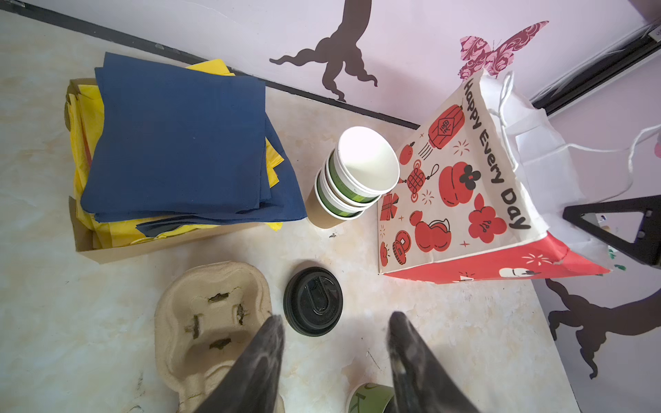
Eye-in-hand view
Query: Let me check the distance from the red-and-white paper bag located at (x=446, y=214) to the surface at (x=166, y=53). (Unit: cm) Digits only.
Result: 54.0
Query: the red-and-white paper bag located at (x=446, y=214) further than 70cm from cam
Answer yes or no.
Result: No.
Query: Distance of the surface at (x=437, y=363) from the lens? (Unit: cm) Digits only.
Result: 6.7
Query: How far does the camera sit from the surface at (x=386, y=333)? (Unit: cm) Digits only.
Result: 38.7
